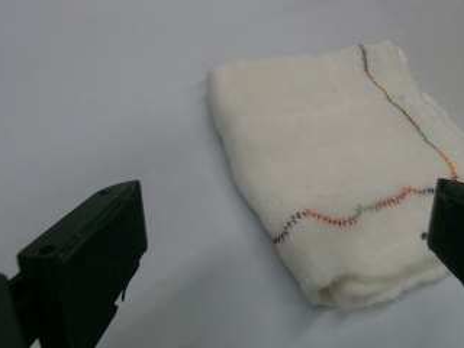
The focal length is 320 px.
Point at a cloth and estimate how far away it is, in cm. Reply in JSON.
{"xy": [351, 180], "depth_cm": 14.9}
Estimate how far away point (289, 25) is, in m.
0.255
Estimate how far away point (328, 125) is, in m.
0.169
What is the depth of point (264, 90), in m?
0.176
